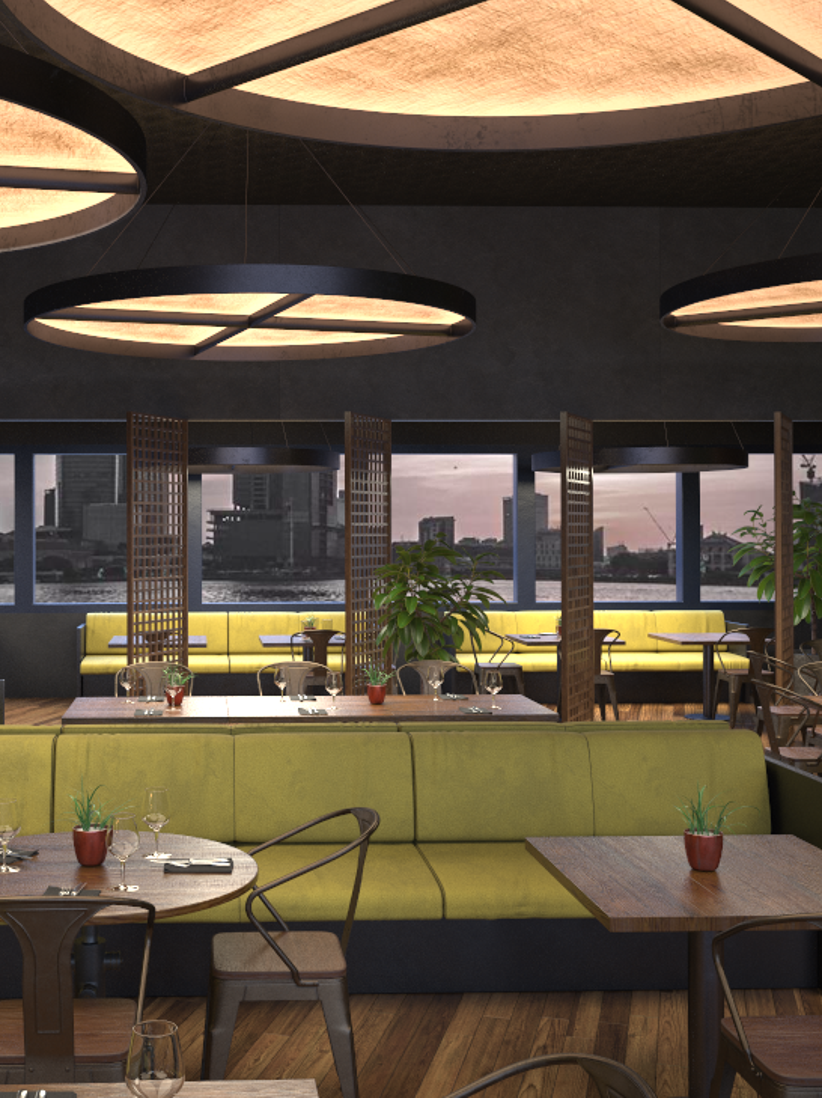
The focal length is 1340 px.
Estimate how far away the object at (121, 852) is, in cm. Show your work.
Endpoints: (127, 811), (119, 891)
Real span ≈ 22.5 cm
Span in the image = √((127 − 119)² + (891 − 811)²) = 80 px
Depth = focal length × real span ÷ span in the image = 1340 × 22.5 ÷ 80 = 376.9 cm
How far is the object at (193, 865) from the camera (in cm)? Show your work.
Endpoints: (162, 865), (234, 865)
Real span ≈ 21.6 cm
Span in the image = 234 − 162 = 72 px
Depth = focal length × real span ÷ span in the image = 1340 × 21.6 ÷ 72 = 402.0 cm
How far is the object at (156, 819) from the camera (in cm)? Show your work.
Endpoints: (156, 787), (156, 860)
Real span ≈ 22.6 cm
Span in the image = 860 − 787 = 73 px
Depth = focal length × real span ÷ span in the image = 1340 × 22.6 ÷ 73 = 414.8 cm
